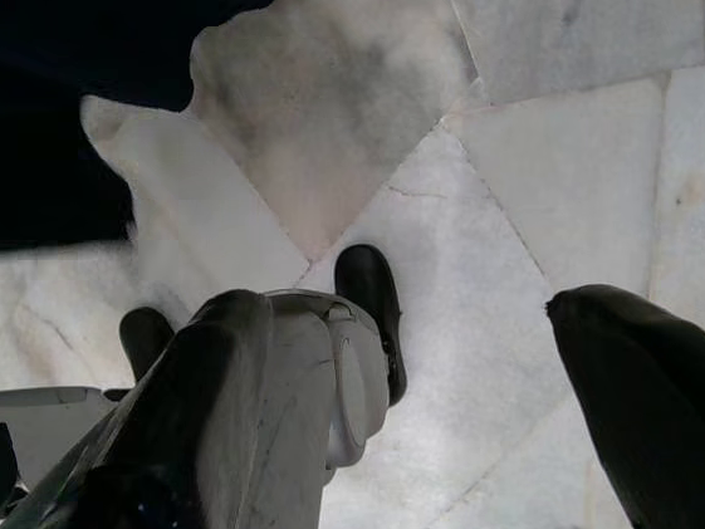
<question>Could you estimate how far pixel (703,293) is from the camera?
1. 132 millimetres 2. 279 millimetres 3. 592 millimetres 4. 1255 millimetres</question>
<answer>3.</answer>
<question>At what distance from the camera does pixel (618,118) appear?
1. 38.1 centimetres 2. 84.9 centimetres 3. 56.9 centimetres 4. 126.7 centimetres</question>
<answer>3.</answer>
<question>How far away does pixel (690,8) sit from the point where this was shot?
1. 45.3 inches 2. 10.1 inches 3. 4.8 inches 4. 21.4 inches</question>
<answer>4.</answer>
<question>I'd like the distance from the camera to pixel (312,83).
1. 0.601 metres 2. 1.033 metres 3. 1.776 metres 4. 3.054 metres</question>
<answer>1.</answer>
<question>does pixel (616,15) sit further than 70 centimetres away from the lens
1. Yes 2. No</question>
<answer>2.</answer>
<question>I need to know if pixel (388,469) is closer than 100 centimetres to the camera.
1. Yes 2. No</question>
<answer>1.</answer>
